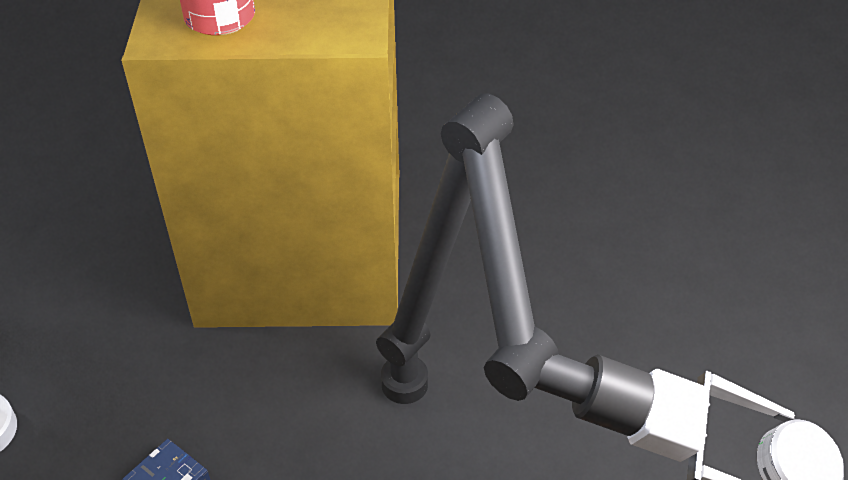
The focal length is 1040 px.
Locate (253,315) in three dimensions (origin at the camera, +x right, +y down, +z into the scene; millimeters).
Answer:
(-259, 115, 1577)

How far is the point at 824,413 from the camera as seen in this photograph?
1485mm

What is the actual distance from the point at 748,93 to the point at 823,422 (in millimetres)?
734

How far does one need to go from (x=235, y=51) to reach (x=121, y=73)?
87.6 cm

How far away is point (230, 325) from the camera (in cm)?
159.5

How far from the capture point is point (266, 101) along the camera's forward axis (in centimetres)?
127.2

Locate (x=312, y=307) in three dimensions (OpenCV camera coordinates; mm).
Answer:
(-168, 102, 1565)

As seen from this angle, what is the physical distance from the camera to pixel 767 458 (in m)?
1.060

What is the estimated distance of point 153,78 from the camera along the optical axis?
1.245 m

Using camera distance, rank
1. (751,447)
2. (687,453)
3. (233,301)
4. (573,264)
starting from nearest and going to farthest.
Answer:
(687,453) → (751,447) → (233,301) → (573,264)

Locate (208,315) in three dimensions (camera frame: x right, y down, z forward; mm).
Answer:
(-327, 115, 1576)

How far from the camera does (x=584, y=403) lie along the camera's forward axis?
3.368 feet

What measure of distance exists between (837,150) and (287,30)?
3.581ft

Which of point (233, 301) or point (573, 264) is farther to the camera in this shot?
point (573, 264)

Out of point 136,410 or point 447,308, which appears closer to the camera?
point 136,410

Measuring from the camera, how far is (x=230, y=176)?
4.476ft

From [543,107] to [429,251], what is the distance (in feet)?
2.613

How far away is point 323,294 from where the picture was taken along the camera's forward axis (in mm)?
1543

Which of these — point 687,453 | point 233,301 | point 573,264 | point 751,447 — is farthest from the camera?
point 573,264

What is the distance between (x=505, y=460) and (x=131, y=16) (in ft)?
4.178

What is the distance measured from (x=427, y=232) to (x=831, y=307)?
0.759m

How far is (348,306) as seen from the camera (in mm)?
1564
